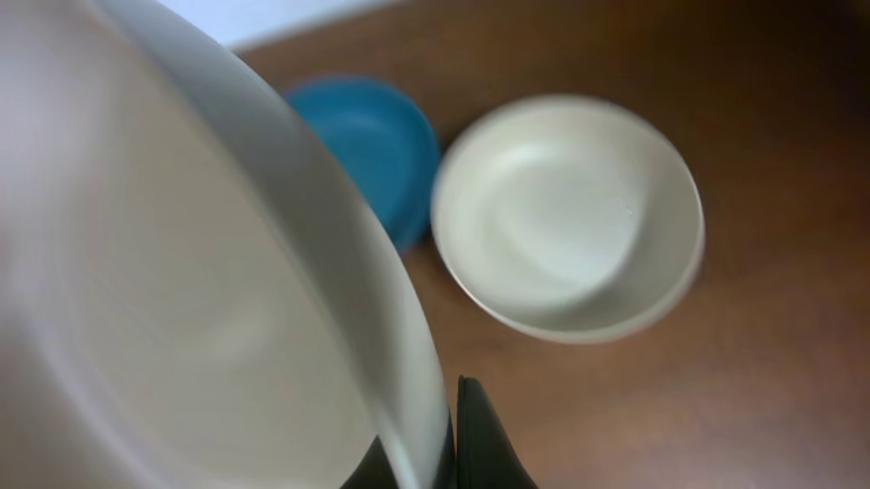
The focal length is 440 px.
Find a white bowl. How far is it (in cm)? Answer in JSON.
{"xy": [568, 216], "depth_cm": 39.5}
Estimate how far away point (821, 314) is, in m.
0.338
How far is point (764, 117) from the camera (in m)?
0.405
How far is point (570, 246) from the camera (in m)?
0.385
